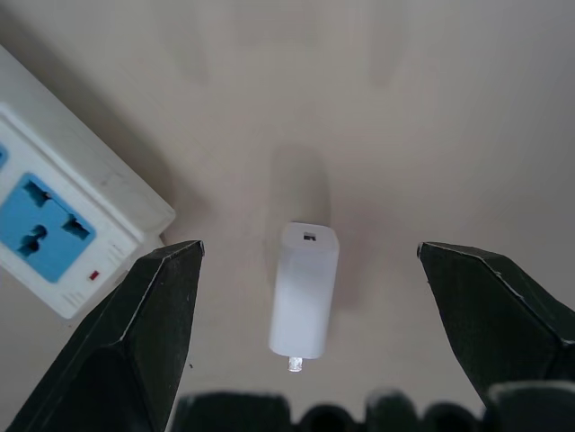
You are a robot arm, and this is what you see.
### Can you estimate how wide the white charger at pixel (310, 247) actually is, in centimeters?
About 2 centimeters

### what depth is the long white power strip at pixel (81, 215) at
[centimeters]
About 14 centimeters

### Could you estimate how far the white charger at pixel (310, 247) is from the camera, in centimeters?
About 14 centimeters

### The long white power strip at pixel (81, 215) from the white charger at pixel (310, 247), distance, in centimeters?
About 9 centimeters

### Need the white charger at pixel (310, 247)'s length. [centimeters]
About 6 centimeters

